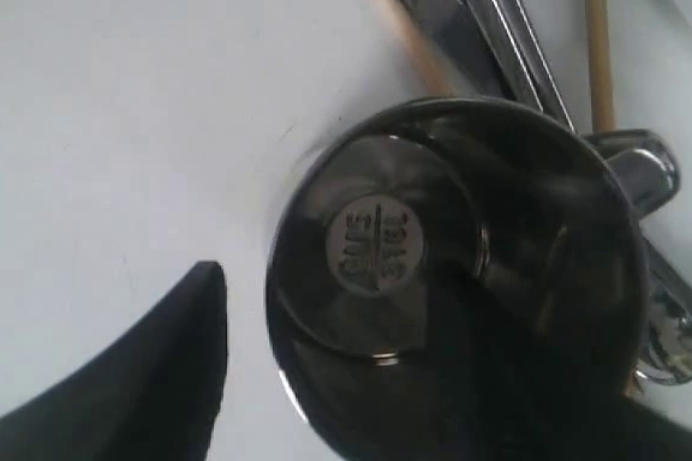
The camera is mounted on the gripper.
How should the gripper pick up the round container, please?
Please grip it gently by its rim or side handle, taking care not to disturb the items lying beside it.
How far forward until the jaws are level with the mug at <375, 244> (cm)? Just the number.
7.3
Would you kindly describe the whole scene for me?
A shiny metal mug is seen from above on a pale, plain surface, with stamped lettering visible on its base inside. Several thin metal and wooden-looking items lie beside and behind it on the right. Dark, blurry gripper fingers reach in from the bottom of the view.
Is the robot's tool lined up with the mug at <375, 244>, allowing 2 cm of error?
No.
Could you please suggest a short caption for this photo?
Looking down into a metal mug
